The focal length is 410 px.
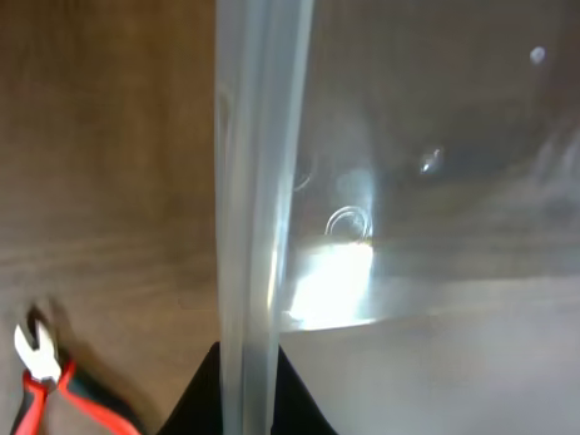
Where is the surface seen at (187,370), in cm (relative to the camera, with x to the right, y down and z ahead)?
(-5.4, 8.0, 20.9)

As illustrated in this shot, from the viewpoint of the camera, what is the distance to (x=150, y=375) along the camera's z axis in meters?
0.204

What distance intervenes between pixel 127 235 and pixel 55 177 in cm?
3.7

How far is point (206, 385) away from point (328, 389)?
0.187 m

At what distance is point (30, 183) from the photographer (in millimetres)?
154

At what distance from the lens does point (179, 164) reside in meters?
0.166

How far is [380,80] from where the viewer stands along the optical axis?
0.558 ft

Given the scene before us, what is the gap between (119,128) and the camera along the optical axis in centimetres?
15.5

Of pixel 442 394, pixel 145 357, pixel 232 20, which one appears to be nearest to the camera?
pixel 232 20

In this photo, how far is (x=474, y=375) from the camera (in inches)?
10.39

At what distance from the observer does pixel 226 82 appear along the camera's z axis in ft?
0.512

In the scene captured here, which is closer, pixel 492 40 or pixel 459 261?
pixel 492 40

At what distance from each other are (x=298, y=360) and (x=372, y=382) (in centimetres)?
5.3

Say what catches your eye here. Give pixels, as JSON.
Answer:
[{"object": "wall", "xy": [256, 179]}]

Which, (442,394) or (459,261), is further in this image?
(442,394)

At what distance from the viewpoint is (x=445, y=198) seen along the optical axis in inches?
7.91

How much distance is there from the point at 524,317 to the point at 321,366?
124 mm

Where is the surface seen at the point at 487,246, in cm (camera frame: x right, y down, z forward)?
(10.2, 1.5, 22.1)
